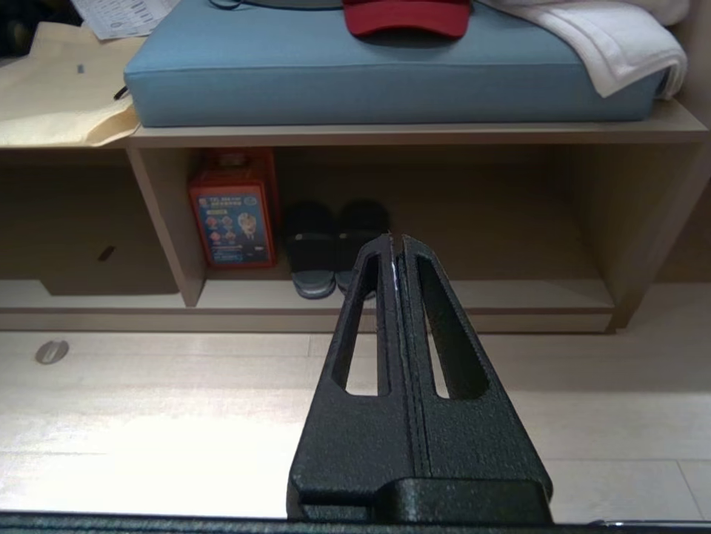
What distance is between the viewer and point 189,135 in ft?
2.17

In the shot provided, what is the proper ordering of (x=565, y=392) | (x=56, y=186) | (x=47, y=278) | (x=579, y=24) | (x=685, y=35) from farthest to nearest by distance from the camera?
1. (x=56, y=186)
2. (x=47, y=278)
3. (x=565, y=392)
4. (x=685, y=35)
5. (x=579, y=24)

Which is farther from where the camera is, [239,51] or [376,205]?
[376,205]

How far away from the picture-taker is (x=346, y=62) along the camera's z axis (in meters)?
0.62

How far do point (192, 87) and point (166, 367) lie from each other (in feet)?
1.69

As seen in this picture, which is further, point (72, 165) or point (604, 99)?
point (72, 165)

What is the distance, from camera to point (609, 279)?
90.9 cm

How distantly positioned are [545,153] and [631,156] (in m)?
0.38

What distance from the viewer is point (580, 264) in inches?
37.96

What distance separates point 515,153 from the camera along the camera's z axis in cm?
119.8

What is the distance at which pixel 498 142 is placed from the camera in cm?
65.9

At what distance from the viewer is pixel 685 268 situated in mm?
1051

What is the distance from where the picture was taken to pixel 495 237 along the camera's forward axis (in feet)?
3.37

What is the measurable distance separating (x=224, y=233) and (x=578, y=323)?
692 mm

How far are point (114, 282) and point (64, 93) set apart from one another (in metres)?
0.37

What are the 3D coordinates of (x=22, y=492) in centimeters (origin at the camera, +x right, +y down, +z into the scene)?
(-50.9, 34.5, 72.5)

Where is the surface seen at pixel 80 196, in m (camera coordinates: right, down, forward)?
(-0.658, -0.168, 1.147)

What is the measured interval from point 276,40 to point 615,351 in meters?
0.80

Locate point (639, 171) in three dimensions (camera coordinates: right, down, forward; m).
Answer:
(0.478, -0.160, 0.805)

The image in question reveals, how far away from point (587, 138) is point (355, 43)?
0.34 m

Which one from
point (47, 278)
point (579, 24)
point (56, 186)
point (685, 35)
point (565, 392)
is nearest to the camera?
point (579, 24)

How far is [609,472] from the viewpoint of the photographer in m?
0.74

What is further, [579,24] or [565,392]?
[565,392]
